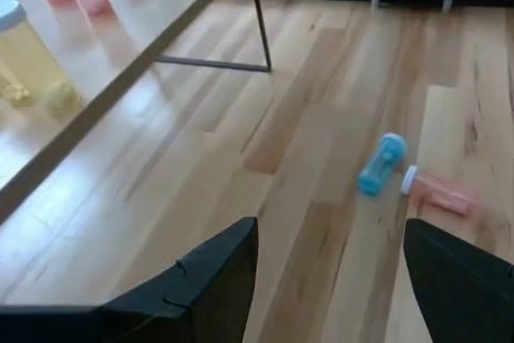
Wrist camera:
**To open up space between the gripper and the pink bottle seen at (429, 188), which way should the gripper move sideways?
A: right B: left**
B

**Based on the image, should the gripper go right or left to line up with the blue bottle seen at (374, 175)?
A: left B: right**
B

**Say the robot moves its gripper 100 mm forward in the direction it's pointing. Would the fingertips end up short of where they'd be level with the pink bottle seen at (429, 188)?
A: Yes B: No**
A

